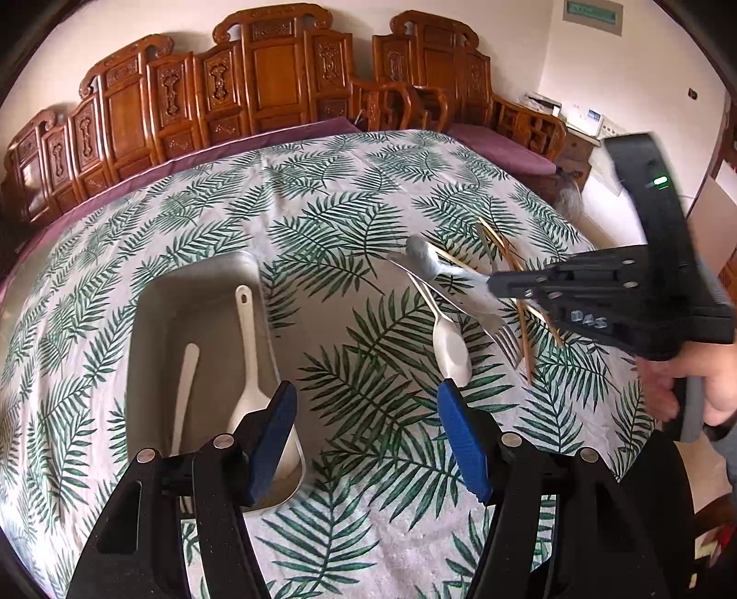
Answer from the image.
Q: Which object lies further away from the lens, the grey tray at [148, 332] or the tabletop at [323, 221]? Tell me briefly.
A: The tabletop is farther.
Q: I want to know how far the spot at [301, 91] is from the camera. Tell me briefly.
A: It's about 92.1 cm away.
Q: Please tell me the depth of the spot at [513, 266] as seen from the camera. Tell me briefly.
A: Maybe 31.6 cm.
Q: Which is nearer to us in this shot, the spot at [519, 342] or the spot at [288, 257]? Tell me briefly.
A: the spot at [519, 342]
